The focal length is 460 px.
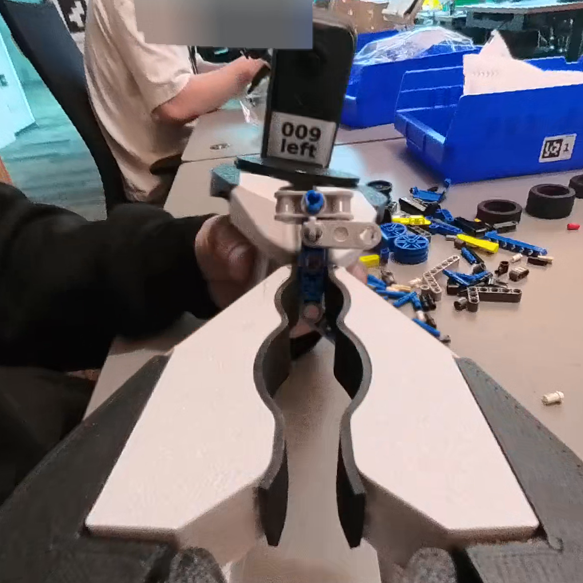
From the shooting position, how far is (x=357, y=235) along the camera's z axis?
0.14 meters

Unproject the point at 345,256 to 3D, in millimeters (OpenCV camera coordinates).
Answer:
(20, -12, 159)

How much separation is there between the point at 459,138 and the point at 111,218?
1.283 ft

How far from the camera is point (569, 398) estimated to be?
0.838 ft

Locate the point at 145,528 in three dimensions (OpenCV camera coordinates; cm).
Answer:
(-2.0, 3.3, 6.3)

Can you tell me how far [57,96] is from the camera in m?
1.10

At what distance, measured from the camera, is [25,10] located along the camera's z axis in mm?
1083

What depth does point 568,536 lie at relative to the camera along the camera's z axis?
60mm

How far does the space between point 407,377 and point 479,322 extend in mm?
264

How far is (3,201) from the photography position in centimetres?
35.5

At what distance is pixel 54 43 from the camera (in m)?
1.19

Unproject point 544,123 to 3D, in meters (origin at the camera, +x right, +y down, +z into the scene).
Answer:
(0.295, -0.191, 0.526)

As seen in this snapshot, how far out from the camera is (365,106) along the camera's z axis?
0.82m

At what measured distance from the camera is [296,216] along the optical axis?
136mm
